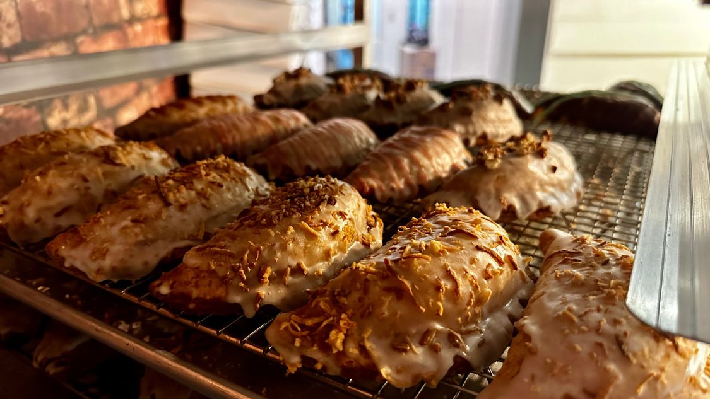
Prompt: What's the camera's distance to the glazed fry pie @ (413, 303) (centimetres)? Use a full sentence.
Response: The depth of the glazed fry pie @ (413, 303) is 35.0 centimetres.

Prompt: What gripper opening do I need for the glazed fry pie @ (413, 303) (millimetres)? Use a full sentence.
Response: A gripper closing on the glazed fry pie @ (413, 303) needs an opening of about 75 millimetres.

